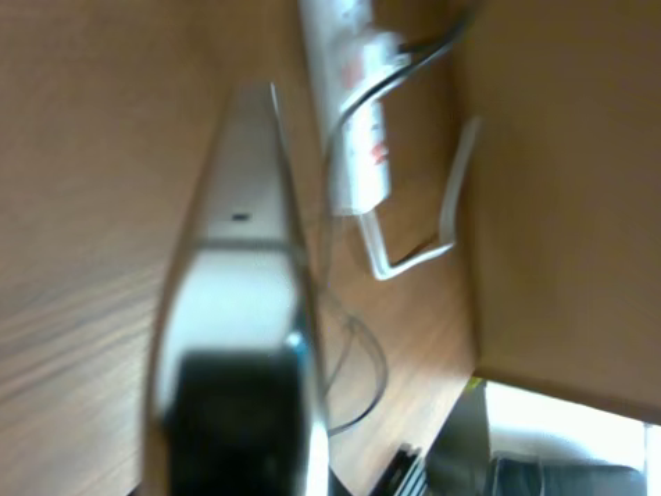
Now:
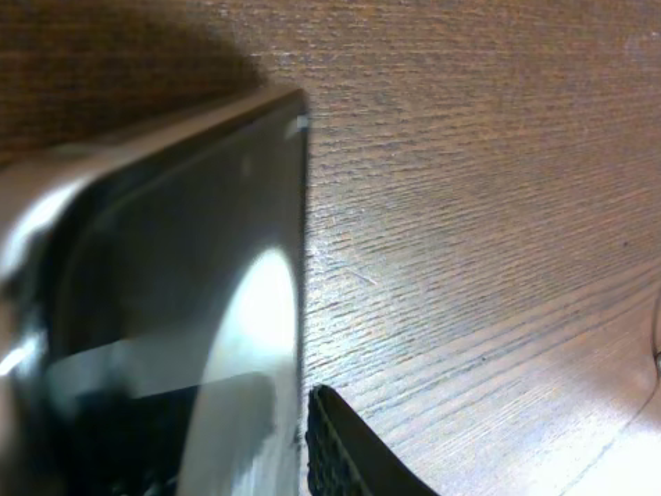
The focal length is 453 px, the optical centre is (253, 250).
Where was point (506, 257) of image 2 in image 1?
[108, 237]
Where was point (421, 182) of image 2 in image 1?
[4, 199]
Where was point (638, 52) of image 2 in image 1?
[155, 113]
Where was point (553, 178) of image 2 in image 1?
[124, 187]
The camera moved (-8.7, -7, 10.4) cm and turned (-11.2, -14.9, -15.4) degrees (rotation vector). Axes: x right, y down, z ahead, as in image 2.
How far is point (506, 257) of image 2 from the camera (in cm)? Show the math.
Same point in image 1: (108, 237)
Lens distortion: small
Corrected for the turn = (108, 237) rotated by (11.2, 14.9, 15.4) degrees = (247, 128)
Disparity in x = 247 - 506 = -259 px
Pixels from centre = 247 - 253 = -6 px
Depth = (focal length * move right - pixels from centre * move ahead) / disparity = (453 * (-8.7) - (-6) * 10.4) / (-259) = (-3941.1 - (-62.4)) / (-259) = -3878.7 / (-259) = 15.0 cm
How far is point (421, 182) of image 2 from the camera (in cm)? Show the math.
Same point in image 1: (4, 199)
Lens distortion: small
Corrected for the turn = (4, 199) rotated by (11.2, 14.9, 15.4) degrees = (163, 69)
Disparity in x = 163 - 421 = -258 px
Pixels from centre = 163 - 253 = -90 px
Depth = (focal length * move right - pixels from centre * move ahead) / disparity = (453 * (-8.7) - (-90) * 10.4) / (-258) = (-3941.1 - (-936)) / (-258) = -3005.1 / (-258) = 11.6 cm
